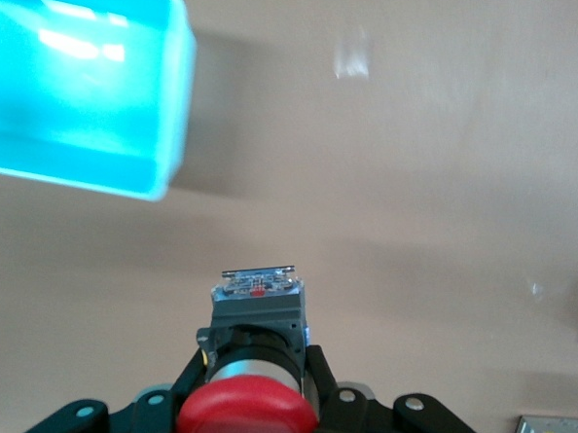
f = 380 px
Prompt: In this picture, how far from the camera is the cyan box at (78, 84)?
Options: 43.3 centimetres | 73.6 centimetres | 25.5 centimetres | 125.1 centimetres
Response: 25.5 centimetres

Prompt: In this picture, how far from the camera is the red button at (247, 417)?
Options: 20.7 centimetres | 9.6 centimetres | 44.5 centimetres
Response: 9.6 centimetres

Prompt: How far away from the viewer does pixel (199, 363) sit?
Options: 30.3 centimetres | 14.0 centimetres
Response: 14.0 centimetres

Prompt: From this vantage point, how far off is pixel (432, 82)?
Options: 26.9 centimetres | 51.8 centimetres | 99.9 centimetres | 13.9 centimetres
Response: 26.9 centimetres

